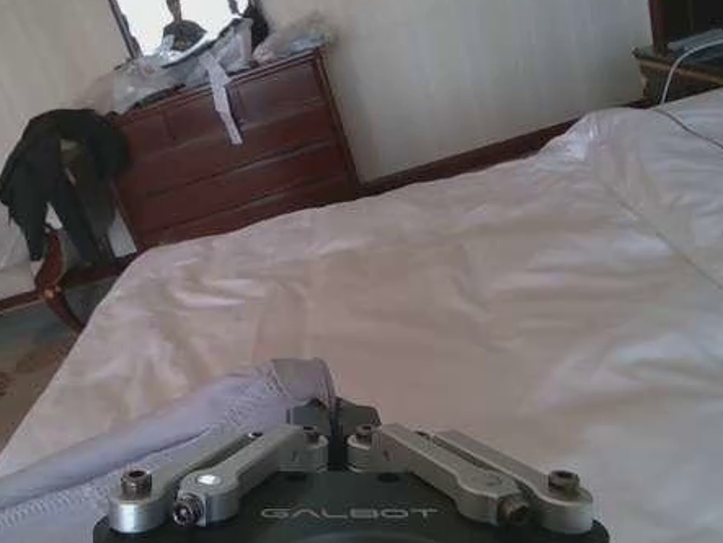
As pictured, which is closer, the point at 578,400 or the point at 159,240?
the point at 578,400

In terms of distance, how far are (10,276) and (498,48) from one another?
8.723ft

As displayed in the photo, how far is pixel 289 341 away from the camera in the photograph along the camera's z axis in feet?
3.32

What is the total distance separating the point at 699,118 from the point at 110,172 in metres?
2.44

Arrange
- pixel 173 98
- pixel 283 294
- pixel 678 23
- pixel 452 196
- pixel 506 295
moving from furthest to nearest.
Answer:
pixel 678 23 > pixel 173 98 > pixel 452 196 > pixel 283 294 > pixel 506 295

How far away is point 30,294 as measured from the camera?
114.26 inches

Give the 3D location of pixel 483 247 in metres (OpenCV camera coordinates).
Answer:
(0.211, -0.043, 1.144)

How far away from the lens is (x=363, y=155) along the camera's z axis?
11.490 feet

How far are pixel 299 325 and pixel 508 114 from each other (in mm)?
2716

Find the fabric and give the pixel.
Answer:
(26,525)

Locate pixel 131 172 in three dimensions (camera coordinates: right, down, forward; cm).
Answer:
(-110.9, -48.2, 297.8)

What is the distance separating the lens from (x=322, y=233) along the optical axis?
4.603 feet

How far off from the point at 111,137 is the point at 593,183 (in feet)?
7.44

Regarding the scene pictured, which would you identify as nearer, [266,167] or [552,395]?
[552,395]

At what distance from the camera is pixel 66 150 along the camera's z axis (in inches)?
106.16

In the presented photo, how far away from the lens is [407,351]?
2.939ft

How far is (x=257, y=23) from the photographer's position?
3057mm

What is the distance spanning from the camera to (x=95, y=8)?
3118mm
